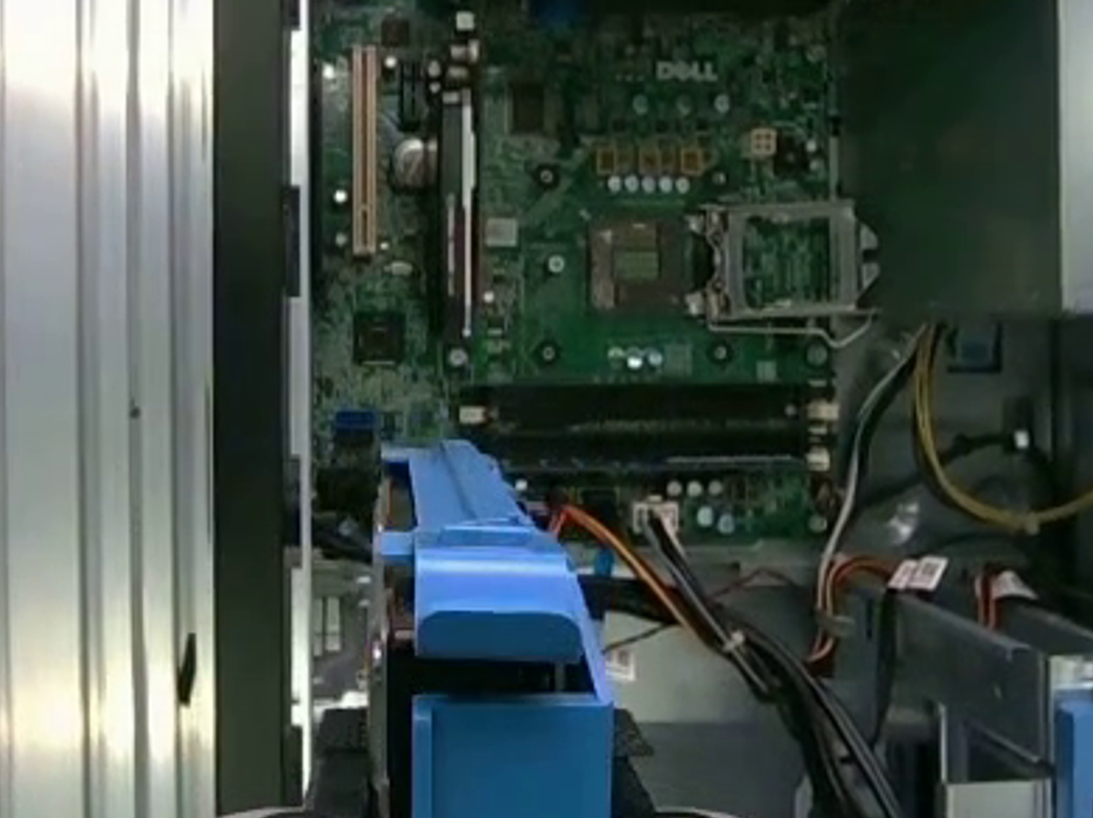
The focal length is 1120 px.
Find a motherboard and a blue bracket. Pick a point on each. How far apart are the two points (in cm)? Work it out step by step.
Motherboard: at (587, 250), depth ≈ 47.3 cm
Blue bracket: at (511, 768), depth ≈ 11.4 cm
Offset in the image plane ≈ 10.5 cm
Depth offset = 47.3 - 11.4 = 35.9 cm
Total distance = sqrt(offset in the image plane^2 + depth offset^2) = sqrt(10.5^2 + 35.9^2) = 37.4 cm
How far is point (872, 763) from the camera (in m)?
0.393
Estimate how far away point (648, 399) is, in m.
0.469
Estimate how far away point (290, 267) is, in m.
0.314
